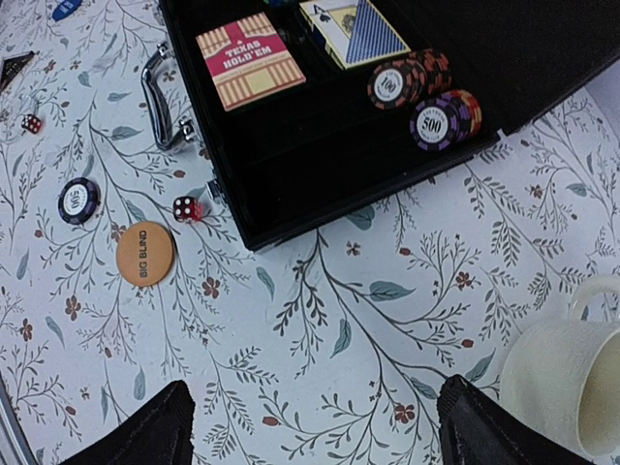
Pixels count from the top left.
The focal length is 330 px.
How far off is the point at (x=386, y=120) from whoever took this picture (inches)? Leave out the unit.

9.2

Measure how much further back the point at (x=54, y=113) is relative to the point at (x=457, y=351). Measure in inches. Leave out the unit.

1.4

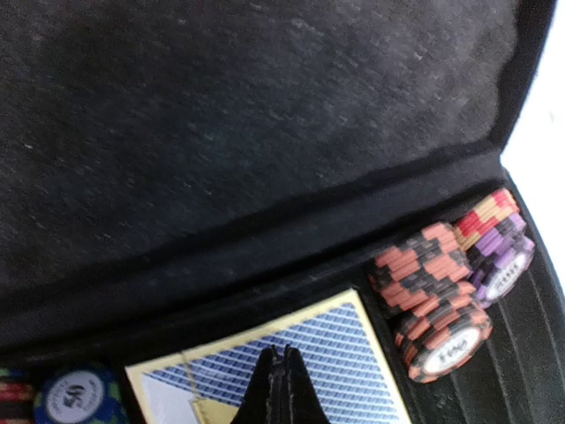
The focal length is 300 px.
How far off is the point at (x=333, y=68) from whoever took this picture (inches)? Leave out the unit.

2.9

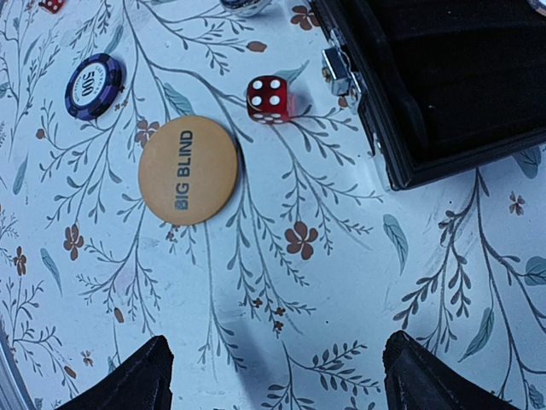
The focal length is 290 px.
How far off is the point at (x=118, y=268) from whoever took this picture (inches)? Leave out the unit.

5.0

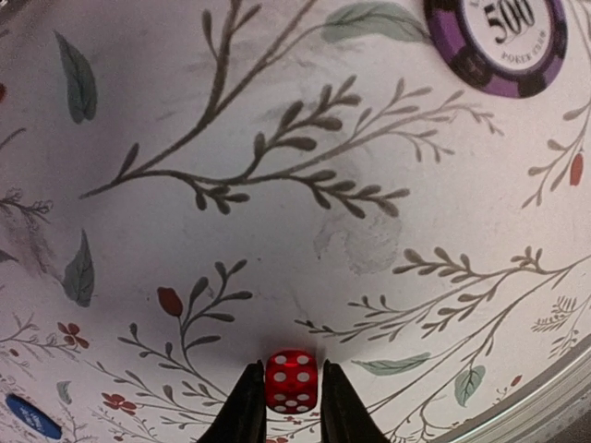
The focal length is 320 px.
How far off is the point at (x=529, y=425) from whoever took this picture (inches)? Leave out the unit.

5.4

